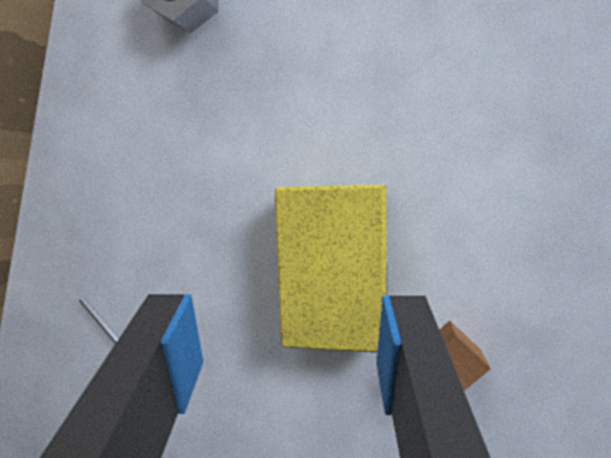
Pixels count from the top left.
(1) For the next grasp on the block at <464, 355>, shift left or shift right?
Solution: Right.
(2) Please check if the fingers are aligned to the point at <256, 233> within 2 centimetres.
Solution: No.
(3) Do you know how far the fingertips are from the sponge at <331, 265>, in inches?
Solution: 4.5 inches.
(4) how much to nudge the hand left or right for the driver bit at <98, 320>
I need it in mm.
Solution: Left 152 millimetres.
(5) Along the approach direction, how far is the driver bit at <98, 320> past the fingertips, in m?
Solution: 0.144 metres.
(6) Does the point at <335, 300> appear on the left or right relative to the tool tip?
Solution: Right.
